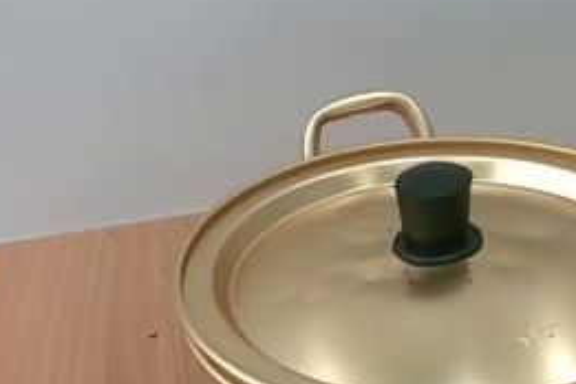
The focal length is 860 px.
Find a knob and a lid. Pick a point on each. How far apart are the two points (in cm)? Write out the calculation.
Knob: pixel (435, 235), depth ≈ 26.4 cm
Lid: pixel (387, 285), depth ≈ 26.3 cm
Gap across the image ≈ 2.2 cm
Depth gap = 26.4 − 26.3 = 0.1 cm
Straight-line distance = √(gap across the image² + depth gap²) = √(2.2² + 0.1²) = 2.2 cm
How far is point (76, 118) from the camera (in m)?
0.471
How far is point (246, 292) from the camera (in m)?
0.285
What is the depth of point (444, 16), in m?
0.438
